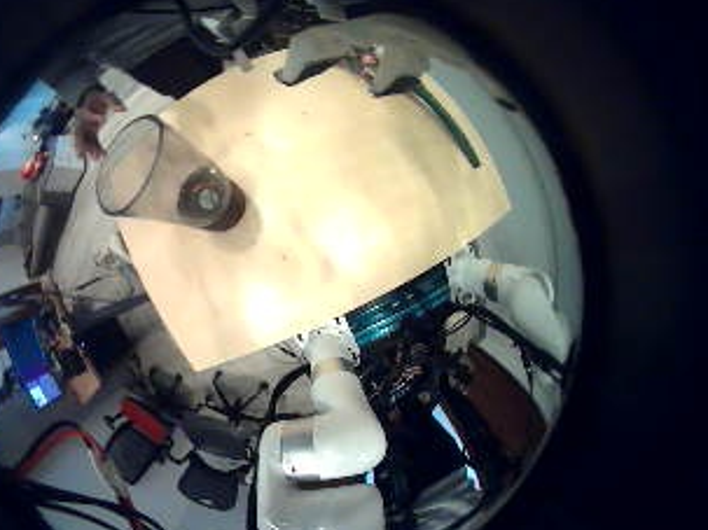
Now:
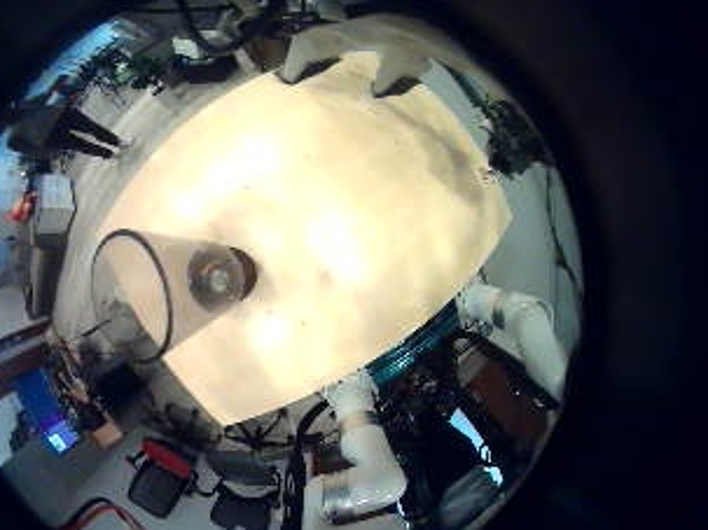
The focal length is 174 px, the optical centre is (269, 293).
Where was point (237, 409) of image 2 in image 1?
[212, 351]
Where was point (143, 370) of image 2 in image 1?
[132, 329]
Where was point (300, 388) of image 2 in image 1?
[277, 332]
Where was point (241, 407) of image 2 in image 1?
[216, 349]
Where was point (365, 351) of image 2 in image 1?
[347, 298]
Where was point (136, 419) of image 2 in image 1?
[119, 381]
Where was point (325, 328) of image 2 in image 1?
[308, 266]
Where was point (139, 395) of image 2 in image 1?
[125, 358]
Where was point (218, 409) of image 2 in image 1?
[193, 349]
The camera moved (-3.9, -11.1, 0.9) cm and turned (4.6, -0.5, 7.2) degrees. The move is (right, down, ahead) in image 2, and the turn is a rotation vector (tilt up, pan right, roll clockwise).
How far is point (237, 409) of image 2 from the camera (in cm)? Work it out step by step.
Match in image 1: (212, 351)
Lens distortion: too large to triangulate
Depth by eye ≈ 43.2 cm
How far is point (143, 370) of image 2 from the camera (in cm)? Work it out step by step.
Match in image 1: (132, 329)
Lens distortion: too large to triangulate
Depth by eye ≈ 140.0 cm
